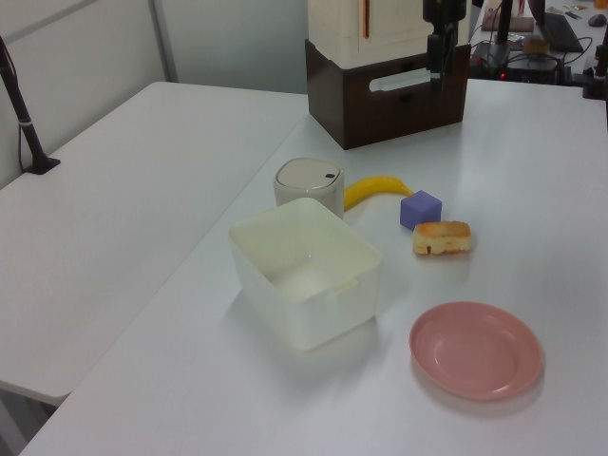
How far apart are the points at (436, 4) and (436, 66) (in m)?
0.103
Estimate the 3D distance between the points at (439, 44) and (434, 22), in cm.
4.5
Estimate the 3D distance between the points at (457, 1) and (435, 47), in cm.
8.3
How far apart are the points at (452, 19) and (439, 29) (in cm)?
2.7
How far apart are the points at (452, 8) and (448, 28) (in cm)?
4.9
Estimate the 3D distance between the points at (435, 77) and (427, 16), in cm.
10.5
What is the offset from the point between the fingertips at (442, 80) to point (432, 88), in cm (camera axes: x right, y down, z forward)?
-2.6, 2.4, -3.4
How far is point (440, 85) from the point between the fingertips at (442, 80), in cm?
5.1
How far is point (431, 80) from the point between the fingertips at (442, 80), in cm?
5.3
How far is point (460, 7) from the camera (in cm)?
99.1
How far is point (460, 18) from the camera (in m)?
1.003
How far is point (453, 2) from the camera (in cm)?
98.2
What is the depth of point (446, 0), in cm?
98.0
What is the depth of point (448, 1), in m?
0.981
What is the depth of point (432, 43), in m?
0.997
